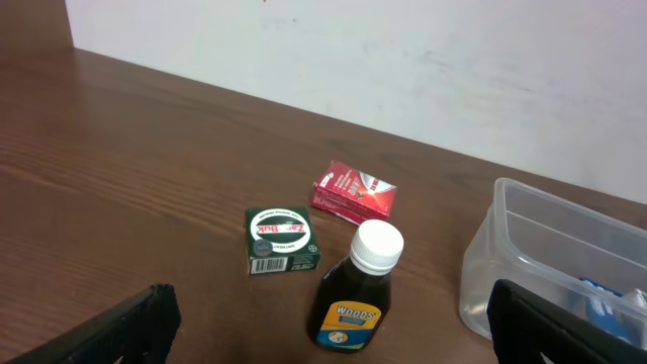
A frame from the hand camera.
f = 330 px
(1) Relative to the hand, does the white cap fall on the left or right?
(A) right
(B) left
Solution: A
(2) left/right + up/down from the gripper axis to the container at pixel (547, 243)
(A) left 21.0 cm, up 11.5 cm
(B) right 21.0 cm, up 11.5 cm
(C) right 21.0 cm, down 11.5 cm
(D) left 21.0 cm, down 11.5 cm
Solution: C
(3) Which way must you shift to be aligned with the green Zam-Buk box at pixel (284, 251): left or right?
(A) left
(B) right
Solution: A
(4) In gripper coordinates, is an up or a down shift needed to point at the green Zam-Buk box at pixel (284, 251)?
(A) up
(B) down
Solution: B
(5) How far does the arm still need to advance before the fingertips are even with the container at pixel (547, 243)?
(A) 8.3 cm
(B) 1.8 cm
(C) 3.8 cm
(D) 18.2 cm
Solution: D
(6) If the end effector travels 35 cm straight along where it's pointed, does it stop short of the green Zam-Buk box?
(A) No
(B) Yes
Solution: A
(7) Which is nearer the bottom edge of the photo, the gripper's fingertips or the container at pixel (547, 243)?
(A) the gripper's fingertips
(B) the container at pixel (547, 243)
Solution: A
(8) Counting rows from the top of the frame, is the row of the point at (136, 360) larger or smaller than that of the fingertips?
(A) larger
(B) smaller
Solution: A
